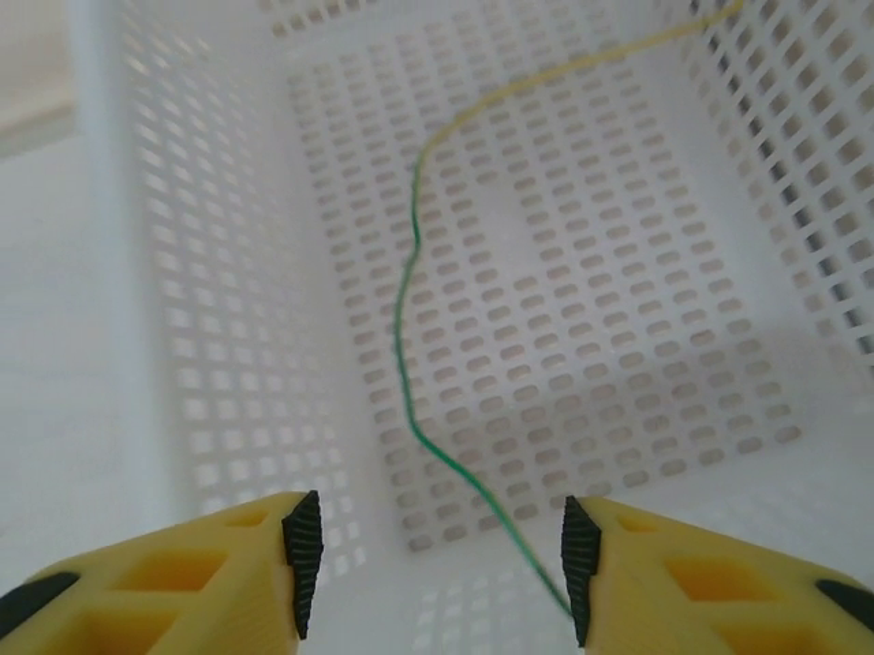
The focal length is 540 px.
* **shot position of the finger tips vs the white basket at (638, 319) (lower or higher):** lower
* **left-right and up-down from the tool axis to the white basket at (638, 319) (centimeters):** right 8.7, then down 3.0
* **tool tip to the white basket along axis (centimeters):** 14.4
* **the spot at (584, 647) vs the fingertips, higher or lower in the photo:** lower
